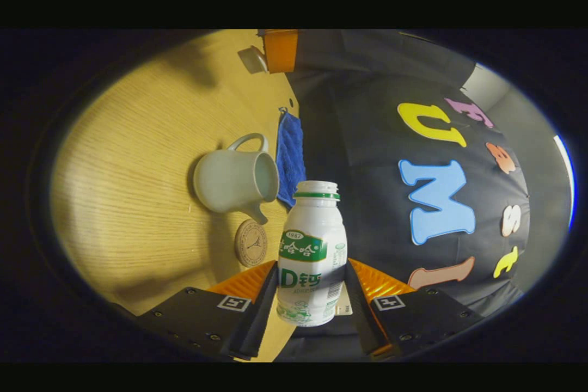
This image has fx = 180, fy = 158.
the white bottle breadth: 5.0cm.
